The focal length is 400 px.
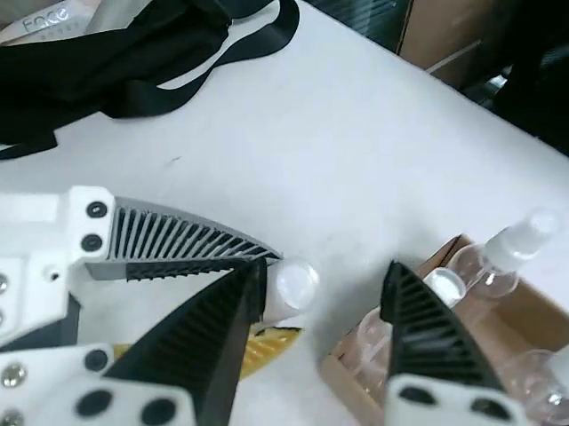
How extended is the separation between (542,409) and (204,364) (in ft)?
0.756

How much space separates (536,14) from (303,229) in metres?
0.460

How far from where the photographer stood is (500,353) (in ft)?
1.081

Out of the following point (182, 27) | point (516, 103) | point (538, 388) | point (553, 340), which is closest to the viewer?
point (538, 388)

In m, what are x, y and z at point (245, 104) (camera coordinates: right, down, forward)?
(-0.055, -0.134, 0.490)

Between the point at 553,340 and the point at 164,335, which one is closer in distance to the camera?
the point at 164,335

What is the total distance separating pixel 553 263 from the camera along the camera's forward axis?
0.396 metres

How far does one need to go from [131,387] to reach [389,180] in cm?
39.5

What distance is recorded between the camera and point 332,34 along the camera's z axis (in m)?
0.601

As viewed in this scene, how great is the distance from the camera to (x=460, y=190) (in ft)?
1.449

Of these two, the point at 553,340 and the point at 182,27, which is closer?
the point at 553,340

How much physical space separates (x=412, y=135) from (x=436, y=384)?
44.5 cm

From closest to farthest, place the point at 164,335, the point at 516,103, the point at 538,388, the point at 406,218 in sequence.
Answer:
the point at 164,335, the point at 538,388, the point at 406,218, the point at 516,103

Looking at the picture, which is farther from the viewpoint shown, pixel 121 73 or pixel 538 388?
pixel 121 73

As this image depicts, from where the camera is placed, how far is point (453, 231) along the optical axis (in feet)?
1.334

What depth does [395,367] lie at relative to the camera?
8.6 cm

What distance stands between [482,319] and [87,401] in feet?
1.102

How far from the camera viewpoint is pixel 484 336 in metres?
0.336

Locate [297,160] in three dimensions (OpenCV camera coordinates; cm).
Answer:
(0.7, -5.9, 44.3)

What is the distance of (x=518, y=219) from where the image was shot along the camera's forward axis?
42.4 cm

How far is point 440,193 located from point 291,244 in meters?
0.182

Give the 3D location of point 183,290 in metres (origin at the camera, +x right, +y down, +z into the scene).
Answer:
(-0.092, 0.066, 0.344)

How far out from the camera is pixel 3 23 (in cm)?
51.4
